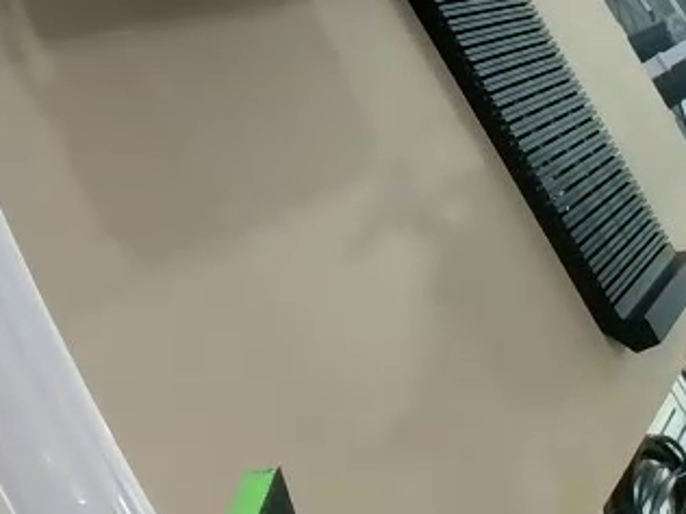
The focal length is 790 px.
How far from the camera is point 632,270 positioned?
2.353 ft

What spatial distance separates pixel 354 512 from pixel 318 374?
8.7cm

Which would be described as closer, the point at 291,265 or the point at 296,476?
the point at 296,476

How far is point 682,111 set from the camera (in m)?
2.646

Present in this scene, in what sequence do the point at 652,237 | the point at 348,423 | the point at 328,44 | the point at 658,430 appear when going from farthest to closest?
the point at 658,430 > the point at 652,237 > the point at 328,44 > the point at 348,423

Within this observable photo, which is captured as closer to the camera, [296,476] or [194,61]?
[296,476]

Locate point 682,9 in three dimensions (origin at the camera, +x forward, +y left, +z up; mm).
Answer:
(3466, -1630, 1226)

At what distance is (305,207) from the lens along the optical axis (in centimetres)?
52.2

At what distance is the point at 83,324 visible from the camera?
394 millimetres

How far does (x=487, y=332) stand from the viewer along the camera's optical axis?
590 millimetres

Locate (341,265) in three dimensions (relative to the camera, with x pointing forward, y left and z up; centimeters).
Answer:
(52.4, 0.1, -0.6)

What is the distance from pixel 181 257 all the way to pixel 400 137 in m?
0.233

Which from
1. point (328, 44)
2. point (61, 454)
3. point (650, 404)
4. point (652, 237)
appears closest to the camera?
point (61, 454)

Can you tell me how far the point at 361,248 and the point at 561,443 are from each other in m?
0.226

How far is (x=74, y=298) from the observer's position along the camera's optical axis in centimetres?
39.7

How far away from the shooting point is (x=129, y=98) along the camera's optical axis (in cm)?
46.4

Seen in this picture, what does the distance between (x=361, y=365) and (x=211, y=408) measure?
114 mm

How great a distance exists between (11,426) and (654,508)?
74.2 centimetres

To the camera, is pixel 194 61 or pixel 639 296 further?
pixel 639 296

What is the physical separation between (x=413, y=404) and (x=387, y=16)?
0.343 metres

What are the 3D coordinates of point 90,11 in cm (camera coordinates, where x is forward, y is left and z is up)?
(46.8, 16.4, 15.2)

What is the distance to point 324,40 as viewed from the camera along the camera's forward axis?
600mm

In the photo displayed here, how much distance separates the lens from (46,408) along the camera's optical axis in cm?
29.6
